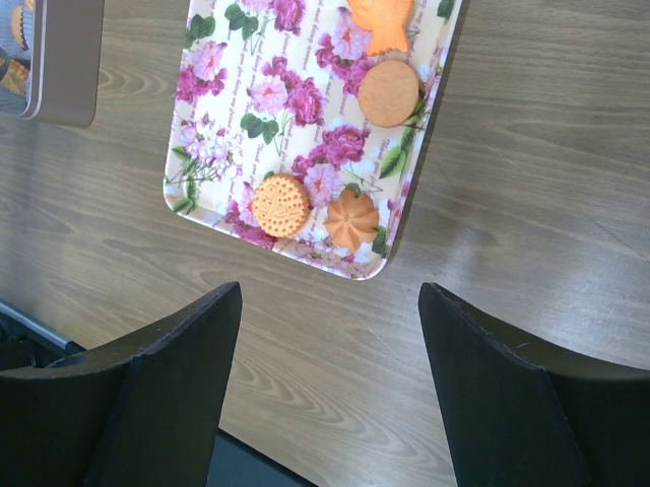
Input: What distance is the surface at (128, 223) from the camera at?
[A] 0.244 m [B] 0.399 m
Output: [B]
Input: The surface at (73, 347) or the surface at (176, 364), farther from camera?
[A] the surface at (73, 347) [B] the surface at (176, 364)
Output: [A]
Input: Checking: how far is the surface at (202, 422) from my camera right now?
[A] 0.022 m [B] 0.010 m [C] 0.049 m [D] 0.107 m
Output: [D]
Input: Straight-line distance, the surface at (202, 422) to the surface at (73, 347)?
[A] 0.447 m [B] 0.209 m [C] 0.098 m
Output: [A]
